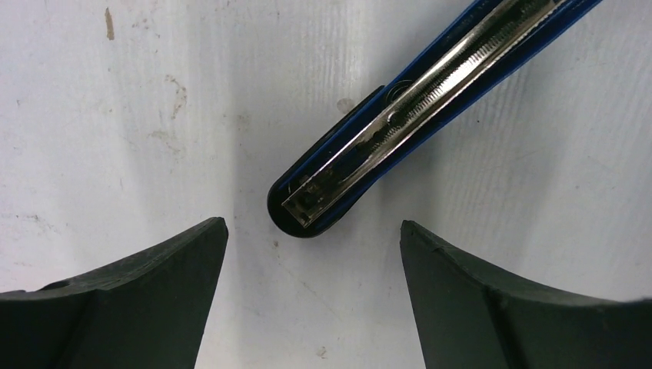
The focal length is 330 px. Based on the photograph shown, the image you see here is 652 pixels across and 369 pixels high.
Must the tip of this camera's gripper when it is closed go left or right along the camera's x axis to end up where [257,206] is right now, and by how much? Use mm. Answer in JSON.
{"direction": "left", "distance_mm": 28}

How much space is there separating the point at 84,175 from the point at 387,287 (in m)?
0.17

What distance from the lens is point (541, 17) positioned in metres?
0.10

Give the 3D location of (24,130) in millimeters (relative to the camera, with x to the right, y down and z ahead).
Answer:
(-157, -31, 172)

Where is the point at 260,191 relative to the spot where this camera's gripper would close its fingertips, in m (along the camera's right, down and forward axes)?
(-0.025, -0.015, 0.010)

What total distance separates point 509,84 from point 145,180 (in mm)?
171

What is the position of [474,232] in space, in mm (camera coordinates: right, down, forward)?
(67, 20, 147)

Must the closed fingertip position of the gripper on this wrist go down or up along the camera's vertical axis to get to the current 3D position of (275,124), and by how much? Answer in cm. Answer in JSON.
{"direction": "up", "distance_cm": 4.5}

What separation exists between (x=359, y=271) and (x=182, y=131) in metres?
0.11

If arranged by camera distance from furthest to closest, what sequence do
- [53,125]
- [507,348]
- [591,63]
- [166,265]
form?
1. [53,125]
2. [591,63]
3. [166,265]
4. [507,348]

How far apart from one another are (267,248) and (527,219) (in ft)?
0.40

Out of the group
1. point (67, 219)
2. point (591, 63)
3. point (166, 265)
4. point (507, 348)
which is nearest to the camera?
point (507, 348)

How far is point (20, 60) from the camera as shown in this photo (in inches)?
6.24

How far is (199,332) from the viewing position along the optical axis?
0.12 m

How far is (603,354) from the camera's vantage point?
0.148 feet

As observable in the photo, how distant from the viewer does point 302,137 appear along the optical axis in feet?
0.48

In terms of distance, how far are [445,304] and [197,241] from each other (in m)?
0.08

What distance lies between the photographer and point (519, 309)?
2.32 inches

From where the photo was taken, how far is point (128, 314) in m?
0.07

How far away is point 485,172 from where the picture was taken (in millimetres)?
137

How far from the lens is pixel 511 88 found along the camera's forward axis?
125 millimetres

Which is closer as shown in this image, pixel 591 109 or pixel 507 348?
pixel 507 348

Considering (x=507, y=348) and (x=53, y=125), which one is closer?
(x=507, y=348)

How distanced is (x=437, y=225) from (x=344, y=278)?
5.3cm

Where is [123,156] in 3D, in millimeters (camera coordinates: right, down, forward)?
(-101, -16, 167)

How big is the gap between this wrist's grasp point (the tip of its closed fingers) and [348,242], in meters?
0.02

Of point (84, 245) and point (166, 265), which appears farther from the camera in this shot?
point (84, 245)
